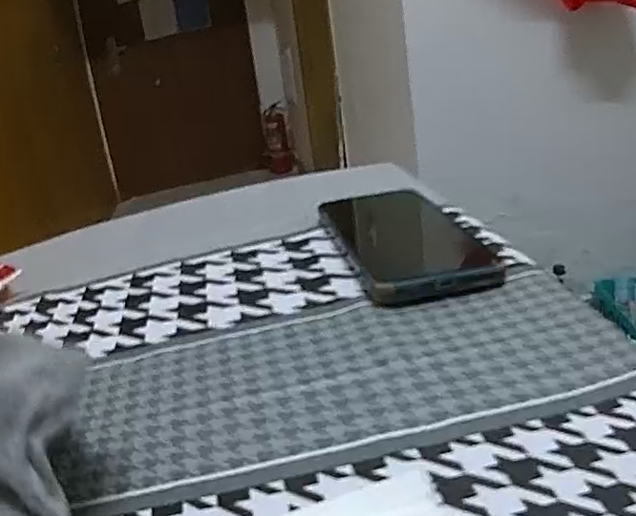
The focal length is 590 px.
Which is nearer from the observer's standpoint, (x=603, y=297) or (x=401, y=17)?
(x=401, y=17)

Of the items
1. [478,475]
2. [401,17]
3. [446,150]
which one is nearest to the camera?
[478,475]

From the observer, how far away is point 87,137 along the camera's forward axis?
10.905 feet

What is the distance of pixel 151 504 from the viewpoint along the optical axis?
0.190m

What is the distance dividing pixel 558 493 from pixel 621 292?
1493mm

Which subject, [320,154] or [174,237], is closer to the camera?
[174,237]

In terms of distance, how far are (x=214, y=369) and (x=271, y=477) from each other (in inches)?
3.31

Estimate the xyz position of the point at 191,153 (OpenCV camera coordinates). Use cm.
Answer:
(-83.5, -73.1, 384.2)

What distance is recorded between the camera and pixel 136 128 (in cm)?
372.0

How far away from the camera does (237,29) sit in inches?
141.94

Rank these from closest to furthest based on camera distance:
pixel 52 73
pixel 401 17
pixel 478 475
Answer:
pixel 478 475 < pixel 401 17 < pixel 52 73

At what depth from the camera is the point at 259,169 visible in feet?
12.776

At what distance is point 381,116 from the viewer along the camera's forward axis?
1589 mm

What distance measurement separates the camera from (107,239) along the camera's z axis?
1.624 ft

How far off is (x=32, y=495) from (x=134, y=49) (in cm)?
384.2

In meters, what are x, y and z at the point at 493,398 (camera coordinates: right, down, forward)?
(0.069, 0.053, 0.218)

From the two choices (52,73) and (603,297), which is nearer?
(603,297)

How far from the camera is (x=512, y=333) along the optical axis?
26.1cm

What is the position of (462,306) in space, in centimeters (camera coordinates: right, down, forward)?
(7.3, 2.3, 29.3)

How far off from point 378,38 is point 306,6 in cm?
131.8

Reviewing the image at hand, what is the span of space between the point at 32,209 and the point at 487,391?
2378 millimetres

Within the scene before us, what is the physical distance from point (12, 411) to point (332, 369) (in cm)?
13.7

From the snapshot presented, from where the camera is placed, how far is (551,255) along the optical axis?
149.4cm
